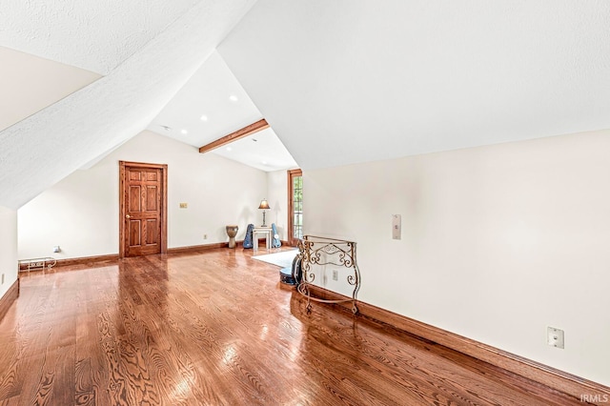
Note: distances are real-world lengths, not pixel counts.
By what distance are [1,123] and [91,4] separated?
2.36ft

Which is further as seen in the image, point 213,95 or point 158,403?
point 213,95

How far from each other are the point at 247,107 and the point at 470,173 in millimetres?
3296

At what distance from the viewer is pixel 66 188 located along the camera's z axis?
17.1 feet

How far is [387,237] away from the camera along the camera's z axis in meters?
2.72

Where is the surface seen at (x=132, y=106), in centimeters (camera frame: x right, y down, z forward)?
(-157, -88, 245)

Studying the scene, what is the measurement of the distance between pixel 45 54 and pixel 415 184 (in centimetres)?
252

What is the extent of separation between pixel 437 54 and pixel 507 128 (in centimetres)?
73

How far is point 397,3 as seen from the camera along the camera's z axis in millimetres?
1552

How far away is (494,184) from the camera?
2.02 meters

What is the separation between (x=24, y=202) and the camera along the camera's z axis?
3.52 m

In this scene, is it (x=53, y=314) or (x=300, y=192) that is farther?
(x=300, y=192)

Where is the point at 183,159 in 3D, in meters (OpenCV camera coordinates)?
(-3.02, -1.08, 6.71)

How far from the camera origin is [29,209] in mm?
4852

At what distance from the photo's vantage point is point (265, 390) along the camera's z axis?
5.59ft

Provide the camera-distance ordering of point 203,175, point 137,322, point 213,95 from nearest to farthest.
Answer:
point 137,322 < point 213,95 < point 203,175

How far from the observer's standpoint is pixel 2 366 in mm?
1967

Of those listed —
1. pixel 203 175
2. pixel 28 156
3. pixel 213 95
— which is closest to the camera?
pixel 28 156

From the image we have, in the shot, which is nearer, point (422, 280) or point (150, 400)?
point (150, 400)

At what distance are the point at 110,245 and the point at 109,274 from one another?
4.60 feet

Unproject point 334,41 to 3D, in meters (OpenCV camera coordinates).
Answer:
(0.21, -1.16, 1.94)

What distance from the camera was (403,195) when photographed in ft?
8.45

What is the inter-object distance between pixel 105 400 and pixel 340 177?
270cm
